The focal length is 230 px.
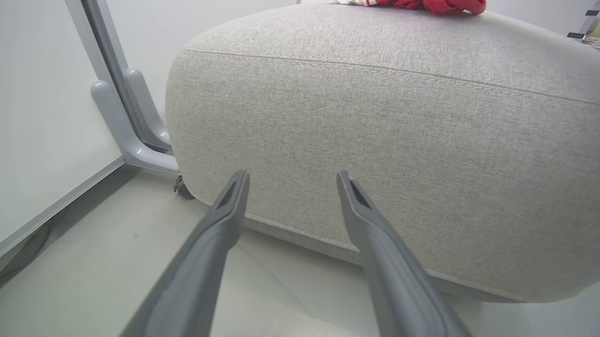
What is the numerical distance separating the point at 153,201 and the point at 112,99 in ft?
0.750

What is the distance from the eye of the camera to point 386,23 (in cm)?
23.6

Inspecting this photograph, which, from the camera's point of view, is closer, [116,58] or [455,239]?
[455,239]

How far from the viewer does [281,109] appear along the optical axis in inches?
8.75

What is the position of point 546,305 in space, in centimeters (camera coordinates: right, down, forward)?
(39.4, 23.4, 33.7)

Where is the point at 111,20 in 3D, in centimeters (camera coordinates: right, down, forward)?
(-36.3, -26.9, 42.0)

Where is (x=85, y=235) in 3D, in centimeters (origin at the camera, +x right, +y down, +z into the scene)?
(-41.9, 14.7, 42.7)

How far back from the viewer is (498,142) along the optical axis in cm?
17.3

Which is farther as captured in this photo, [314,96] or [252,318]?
[252,318]

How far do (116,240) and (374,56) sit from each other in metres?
0.531

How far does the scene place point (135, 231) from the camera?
43.9cm

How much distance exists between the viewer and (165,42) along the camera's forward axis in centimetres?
55.0

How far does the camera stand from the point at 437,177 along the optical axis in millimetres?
198

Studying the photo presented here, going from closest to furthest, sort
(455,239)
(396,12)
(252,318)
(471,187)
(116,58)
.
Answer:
(471,187)
(455,239)
(396,12)
(252,318)
(116,58)

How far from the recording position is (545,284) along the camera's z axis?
21.5 cm

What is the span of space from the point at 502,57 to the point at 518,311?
1.291 feet

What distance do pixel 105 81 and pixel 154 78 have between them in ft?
0.384

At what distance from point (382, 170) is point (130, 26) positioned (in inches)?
22.55

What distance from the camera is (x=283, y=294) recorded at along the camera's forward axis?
35.8 cm

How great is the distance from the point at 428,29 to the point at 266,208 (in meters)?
0.270

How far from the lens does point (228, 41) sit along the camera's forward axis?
251 mm

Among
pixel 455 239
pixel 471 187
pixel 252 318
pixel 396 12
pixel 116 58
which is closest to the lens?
pixel 471 187
